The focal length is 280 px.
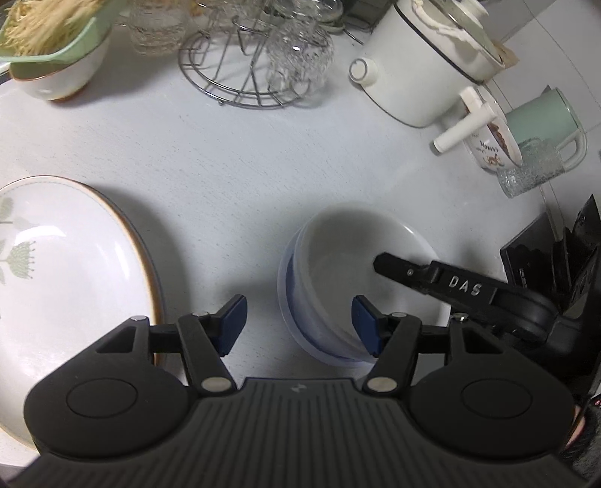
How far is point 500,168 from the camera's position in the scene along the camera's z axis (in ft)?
1.37

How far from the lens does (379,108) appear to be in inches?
14.47

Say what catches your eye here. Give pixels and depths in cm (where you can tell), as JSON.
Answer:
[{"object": "large flowered plate", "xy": [56, 262]}, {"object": "mint mug", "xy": [545, 116]}, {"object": "white bowl", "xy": [338, 240], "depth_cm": 19.7}, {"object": "white electric pot", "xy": [420, 71], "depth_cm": 28.6}, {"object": "wire rack", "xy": [240, 71]}, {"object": "pale counter", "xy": [225, 157], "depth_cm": 24.6}]

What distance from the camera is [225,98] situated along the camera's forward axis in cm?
26.6

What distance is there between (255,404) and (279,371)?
16.9 cm

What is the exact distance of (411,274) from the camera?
17.5 centimetres

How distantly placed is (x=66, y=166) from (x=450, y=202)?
0.47 meters

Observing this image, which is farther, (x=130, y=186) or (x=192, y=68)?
(x=192, y=68)

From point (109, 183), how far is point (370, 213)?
0.21 m

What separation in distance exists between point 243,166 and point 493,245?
41.2 cm

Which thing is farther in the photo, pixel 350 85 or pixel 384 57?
pixel 350 85

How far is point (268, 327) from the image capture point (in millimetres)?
215

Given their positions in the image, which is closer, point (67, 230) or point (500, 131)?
point (67, 230)

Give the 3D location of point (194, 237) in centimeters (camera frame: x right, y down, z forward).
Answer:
(-8.4, 0.1, 21.3)

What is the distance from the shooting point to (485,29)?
0.53m

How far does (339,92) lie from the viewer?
0.34 m

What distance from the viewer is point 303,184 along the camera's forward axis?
0.27 m

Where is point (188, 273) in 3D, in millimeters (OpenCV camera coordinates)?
(-86, 29, 203)
